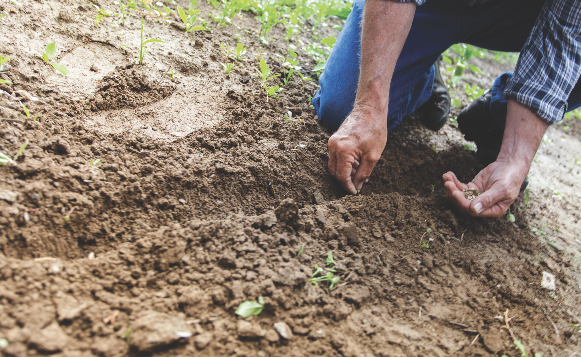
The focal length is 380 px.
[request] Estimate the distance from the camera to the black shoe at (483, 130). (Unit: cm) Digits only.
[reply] 76.8
